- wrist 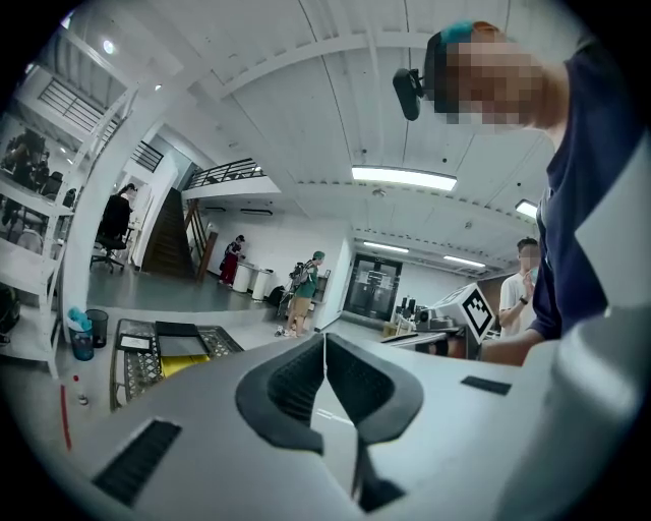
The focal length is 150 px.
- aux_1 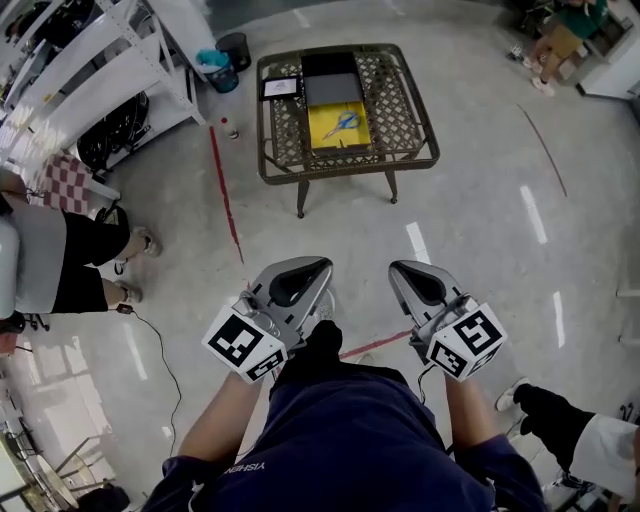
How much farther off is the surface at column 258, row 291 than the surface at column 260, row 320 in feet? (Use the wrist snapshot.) 2.2 feet.
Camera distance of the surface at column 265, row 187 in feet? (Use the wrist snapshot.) 10.2 feet.
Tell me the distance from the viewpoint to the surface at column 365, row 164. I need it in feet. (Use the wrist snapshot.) 6.5 feet.
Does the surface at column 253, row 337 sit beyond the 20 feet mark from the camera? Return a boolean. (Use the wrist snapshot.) False
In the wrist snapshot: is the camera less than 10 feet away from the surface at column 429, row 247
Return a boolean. False
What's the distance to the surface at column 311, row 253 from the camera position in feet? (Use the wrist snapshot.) 12.6 feet.
